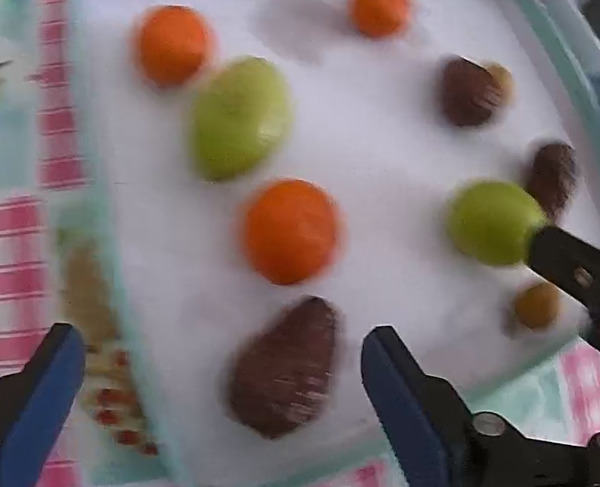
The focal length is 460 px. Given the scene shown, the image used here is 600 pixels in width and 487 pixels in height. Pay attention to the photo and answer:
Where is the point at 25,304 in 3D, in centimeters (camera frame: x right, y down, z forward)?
(-10.4, 2.5, 15.3)

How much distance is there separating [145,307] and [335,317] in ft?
0.23

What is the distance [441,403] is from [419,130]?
0.553 feet

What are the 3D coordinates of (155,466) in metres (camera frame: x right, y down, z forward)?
(-0.051, 0.085, 0.154)

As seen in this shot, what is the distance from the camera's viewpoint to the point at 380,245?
0.20 metres

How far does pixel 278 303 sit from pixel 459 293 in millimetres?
90

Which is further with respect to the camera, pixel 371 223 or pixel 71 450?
pixel 371 223

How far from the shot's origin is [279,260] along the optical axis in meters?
0.16

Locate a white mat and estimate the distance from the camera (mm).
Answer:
[331,98], 215 mm

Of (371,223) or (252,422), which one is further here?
(371,223)

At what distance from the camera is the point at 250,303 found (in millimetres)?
178

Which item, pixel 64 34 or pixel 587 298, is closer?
pixel 587 298

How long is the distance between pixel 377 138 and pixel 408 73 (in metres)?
0.05

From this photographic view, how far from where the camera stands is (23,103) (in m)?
0.17

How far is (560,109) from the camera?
27.1cm

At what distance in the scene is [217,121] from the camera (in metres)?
0.16

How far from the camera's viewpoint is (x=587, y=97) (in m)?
0.25

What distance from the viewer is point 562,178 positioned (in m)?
0.22
